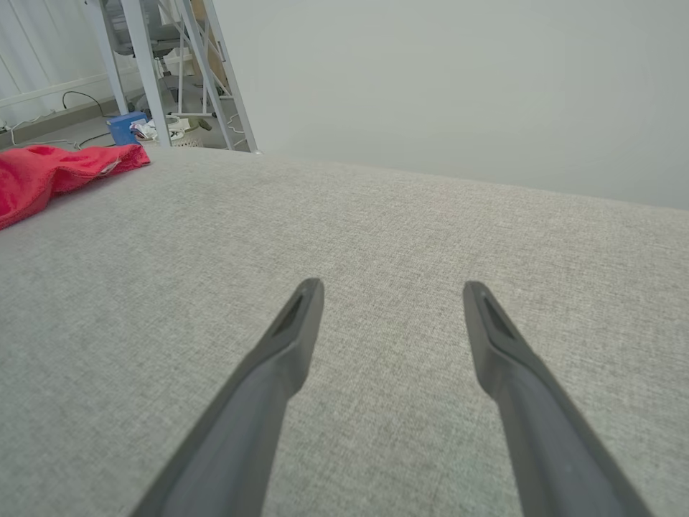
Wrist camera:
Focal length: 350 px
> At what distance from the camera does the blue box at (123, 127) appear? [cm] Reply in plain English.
Roughly 154.6 centimeters from the viewpoint.
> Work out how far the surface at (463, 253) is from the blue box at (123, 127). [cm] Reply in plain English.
It's about 176.7 centimeters.
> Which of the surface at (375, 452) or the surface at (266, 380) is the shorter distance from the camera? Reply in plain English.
The nearer one is the surface at (266, 380).
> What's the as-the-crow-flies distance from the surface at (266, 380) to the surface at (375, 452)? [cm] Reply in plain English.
They're about 6.2 centimeters apart.
